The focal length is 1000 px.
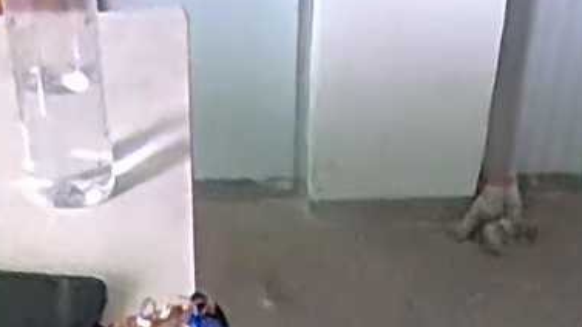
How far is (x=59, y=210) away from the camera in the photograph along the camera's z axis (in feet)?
2.12

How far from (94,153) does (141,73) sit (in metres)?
0.13

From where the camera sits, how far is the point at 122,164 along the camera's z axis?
68.1cm

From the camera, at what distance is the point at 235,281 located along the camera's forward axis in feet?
5.55

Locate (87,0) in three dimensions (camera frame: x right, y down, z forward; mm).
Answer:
(-126, -100, 622)

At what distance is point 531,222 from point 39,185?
3.962 ft

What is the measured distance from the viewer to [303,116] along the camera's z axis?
2670 mm

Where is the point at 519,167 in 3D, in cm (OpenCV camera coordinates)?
(39.8, 0.8, 176.8)

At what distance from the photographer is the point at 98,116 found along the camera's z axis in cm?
63.7

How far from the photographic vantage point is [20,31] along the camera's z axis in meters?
0.62

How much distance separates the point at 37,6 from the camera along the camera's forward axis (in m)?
0.60

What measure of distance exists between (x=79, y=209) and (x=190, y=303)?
13.5 cm

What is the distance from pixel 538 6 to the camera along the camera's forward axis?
136.5 cm

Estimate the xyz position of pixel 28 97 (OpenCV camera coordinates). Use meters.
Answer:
(-0.165, -0.041, 0.626)

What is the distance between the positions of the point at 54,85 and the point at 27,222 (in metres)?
0.09

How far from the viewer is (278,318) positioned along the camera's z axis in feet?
5.75

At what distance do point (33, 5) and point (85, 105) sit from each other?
2.72 inches

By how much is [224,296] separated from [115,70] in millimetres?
980
